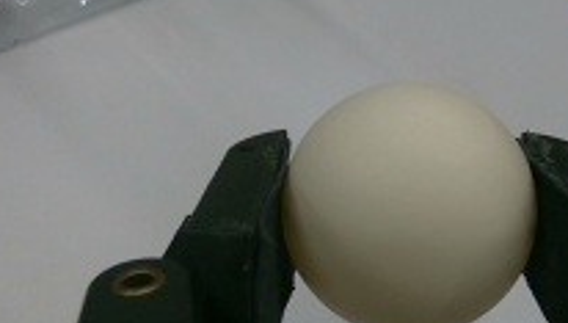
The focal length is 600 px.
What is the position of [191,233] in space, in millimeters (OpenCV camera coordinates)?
(-11, 9, 76)

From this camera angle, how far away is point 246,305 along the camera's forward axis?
0.076 metres

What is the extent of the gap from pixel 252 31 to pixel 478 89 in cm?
13.3

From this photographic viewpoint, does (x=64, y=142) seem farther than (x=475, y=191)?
Yes

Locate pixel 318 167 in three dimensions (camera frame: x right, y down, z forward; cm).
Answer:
(0.5, 0.1, 9.0)

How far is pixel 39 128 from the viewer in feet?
0.973

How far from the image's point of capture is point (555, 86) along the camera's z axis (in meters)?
0.333

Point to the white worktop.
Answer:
(48, 175)

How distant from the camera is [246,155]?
99mm

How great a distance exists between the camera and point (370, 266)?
8.3 centimetres

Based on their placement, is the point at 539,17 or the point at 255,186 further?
the point at 539,17

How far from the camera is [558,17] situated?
371 millimetres

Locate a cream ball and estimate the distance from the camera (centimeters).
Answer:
[406, 211], 8.2 centimeters

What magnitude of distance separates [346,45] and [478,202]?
10.72 inches

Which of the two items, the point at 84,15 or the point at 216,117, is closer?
the point at 216,117

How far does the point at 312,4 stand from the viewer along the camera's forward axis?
0.364 meters

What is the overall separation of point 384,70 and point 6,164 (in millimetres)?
194

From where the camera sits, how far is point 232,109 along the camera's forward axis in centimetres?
31.0
